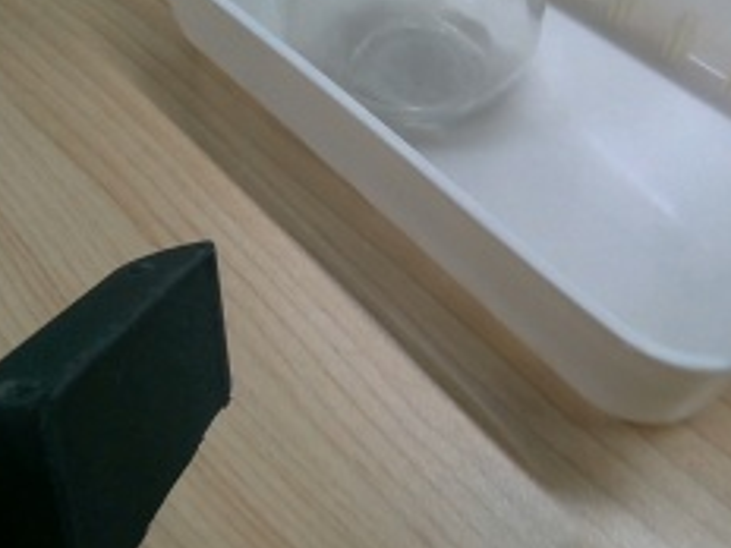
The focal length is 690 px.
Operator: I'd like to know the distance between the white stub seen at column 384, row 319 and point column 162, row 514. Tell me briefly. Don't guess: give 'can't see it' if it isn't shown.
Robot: can't see it
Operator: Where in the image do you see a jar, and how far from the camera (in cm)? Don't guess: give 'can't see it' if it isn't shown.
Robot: column 408, row 14, 16.9 cm
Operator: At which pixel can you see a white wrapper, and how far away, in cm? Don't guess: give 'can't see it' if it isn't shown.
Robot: can't see it
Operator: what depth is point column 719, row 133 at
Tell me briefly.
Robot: From the lens, point column 719, row 133 is about 21.1 cm away.
